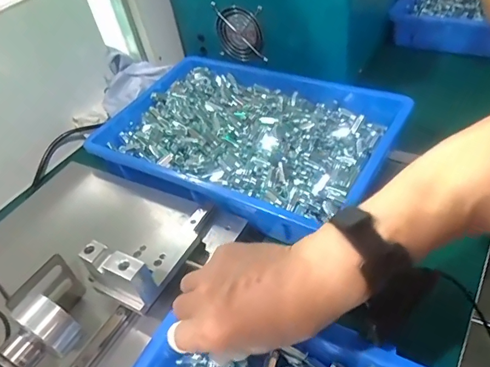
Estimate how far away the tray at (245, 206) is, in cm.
56.1
